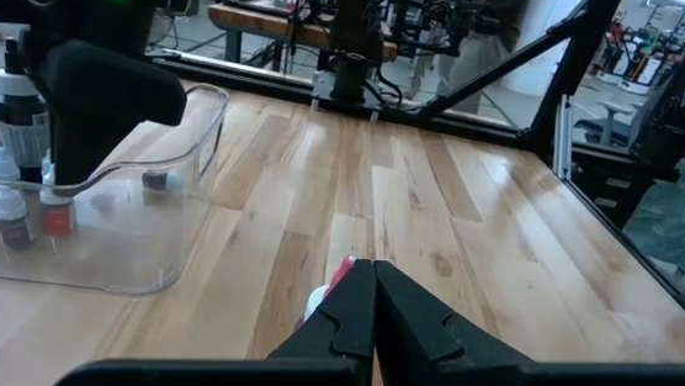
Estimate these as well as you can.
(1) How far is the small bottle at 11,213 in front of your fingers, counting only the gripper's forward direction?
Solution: 0.136 meters from the fingertips.
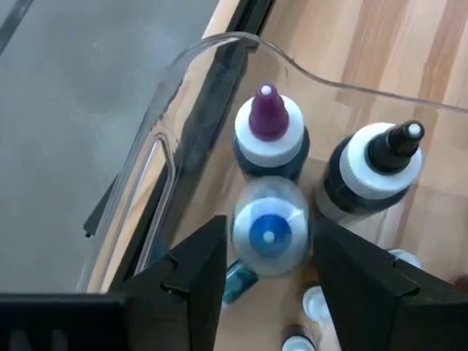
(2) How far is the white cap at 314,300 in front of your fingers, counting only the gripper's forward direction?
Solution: 0.032 meters from the fingertips.
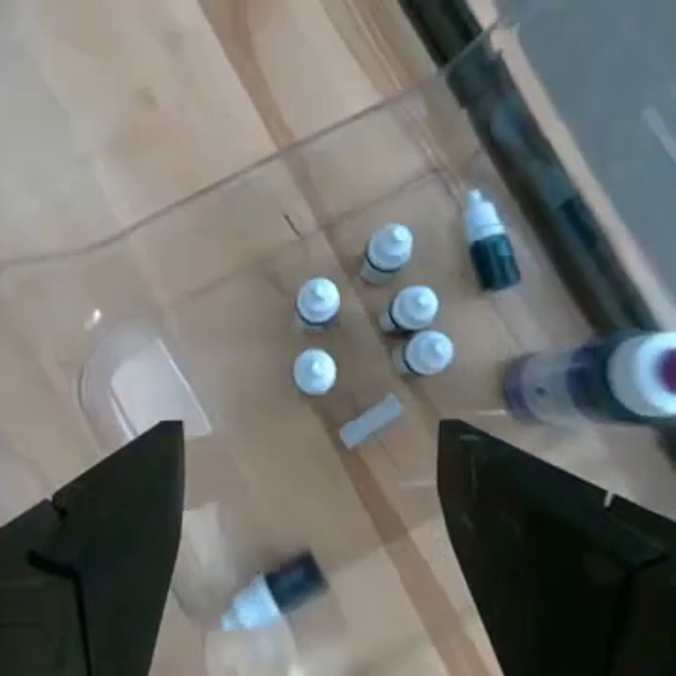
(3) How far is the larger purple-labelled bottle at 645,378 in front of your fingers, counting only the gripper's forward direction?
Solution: 0.081 meters from the fingertips.
